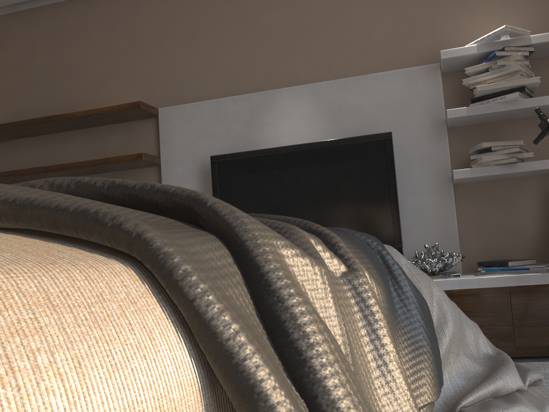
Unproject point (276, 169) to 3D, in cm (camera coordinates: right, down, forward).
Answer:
(1, -21, 298)

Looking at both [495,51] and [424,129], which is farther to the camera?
[424,129]

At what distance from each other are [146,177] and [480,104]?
2.15 metres

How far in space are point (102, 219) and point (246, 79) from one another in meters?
3.01

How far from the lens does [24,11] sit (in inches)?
155

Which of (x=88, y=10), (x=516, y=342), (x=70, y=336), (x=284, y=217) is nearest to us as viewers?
(x=70, y=336)

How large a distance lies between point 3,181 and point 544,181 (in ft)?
11.3

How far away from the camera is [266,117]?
125 inches

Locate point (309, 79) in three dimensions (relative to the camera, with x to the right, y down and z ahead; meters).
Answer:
(0.22, -0.78, 3.15)

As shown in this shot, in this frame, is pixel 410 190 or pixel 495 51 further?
pixel 410 190

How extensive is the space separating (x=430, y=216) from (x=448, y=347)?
2.03m

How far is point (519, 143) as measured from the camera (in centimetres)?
253

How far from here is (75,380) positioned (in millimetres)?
275

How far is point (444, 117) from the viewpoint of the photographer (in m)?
2.81

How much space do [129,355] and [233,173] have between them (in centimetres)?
278

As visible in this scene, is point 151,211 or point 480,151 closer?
point 151,211

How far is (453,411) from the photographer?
0.76 meters

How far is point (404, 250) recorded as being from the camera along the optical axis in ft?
9.30

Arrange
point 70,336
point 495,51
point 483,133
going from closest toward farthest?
point 70,336 < point 495,51 < point 483,133

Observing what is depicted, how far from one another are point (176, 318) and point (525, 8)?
10.00ft

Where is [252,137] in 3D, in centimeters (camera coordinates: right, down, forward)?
(-13, -43, 320)

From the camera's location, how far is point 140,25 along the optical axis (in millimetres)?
3587

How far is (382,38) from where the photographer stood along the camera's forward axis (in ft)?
9.88
